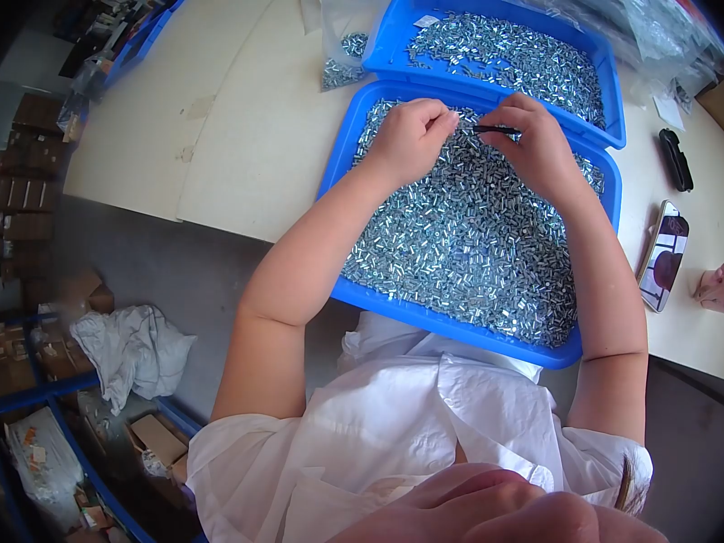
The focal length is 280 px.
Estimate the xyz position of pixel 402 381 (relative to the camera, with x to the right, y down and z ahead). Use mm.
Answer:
(40, 108, 257)

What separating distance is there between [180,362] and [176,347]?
10.2 centimetres

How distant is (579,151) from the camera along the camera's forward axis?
260 mm

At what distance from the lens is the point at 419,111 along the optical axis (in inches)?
8.94

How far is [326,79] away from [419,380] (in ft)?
1.42

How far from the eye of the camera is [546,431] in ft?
0.52

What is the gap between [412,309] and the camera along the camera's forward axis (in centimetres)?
33.5

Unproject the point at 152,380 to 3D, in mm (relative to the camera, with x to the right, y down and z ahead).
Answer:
(-1327, 664, 1291)

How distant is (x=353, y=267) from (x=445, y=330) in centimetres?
13.9

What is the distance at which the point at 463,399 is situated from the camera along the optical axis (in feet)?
0.76

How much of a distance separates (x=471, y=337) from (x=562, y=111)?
33.1 cm

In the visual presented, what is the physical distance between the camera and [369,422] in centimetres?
20.7

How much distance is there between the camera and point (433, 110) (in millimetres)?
232

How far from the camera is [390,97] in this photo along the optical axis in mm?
330

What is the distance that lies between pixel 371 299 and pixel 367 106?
26.0cm

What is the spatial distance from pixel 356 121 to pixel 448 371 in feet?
1.07

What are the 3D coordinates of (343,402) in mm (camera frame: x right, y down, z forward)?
(-16, 109, 214)

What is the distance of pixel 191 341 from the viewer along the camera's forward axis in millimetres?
1444
